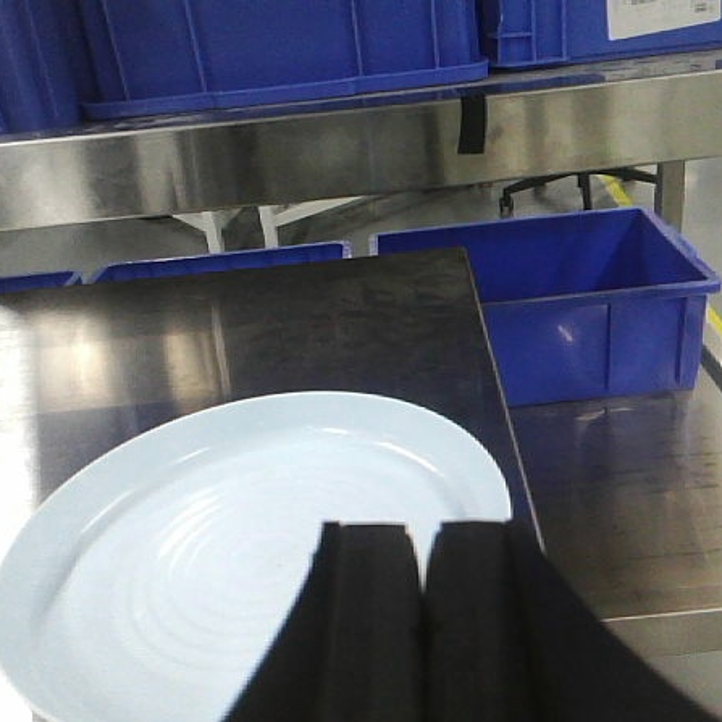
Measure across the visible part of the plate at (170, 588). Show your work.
True size ≈ 17.6 cm
Edges: (26, 699), (412, 404)
Size in the image = sqrt((412 - 26)^2 + (699 - 404)^2) = 486 px
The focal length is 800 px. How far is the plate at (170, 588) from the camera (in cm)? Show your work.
Depth = focal length * true size / size in the image = 800 * 17.6 / 486 = 29.0 cm
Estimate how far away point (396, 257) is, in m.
0.58
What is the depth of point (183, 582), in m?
0.30
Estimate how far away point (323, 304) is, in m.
0.53
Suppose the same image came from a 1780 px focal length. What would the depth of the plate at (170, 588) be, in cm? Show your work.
Depth = focal length * true size / size in the image = 1780 * 17.6 / 486 = 64.5 cm
